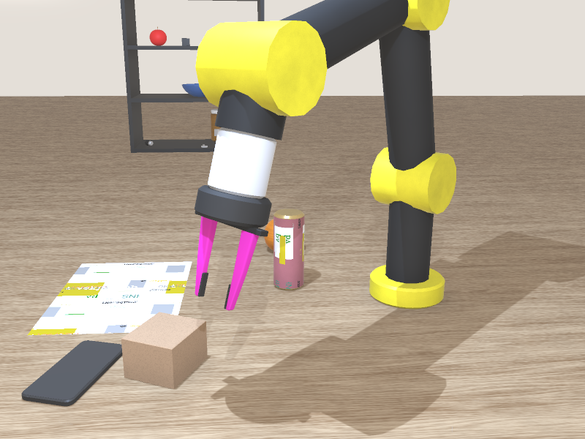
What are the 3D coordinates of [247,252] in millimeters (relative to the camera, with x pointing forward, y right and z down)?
(623, -47, 35)

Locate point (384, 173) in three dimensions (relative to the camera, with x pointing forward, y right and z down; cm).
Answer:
(93.3, 14.5, -7.2)

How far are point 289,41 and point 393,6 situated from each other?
0.24 m

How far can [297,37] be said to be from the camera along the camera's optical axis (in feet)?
1.93

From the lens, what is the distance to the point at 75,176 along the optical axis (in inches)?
75.02

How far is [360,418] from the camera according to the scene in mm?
670

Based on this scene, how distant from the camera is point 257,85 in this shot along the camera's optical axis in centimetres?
57.8

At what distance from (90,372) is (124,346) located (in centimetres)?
5.9

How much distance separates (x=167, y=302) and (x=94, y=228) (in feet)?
1.57

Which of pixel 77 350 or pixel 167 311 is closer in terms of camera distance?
pixel 77 350

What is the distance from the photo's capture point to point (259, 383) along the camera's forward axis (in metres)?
0.74

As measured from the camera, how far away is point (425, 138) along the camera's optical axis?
88.8cm

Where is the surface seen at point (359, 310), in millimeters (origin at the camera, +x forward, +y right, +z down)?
(945, 107, 145)

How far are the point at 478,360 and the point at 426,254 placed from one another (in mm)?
212

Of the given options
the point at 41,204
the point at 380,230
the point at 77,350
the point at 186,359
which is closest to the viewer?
the point at 186,359

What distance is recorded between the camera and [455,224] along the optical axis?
1410 millimetres

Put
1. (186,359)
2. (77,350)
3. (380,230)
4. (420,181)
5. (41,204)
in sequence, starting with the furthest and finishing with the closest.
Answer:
(41,204) → (380,230) → (420,181) → (77,350) → (186,359)

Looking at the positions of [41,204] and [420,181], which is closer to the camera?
[420,181]

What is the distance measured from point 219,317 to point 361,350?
0.765 feet

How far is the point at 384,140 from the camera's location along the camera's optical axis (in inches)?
106.15

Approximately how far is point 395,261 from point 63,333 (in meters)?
0.52

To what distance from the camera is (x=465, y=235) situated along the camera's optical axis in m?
1.33
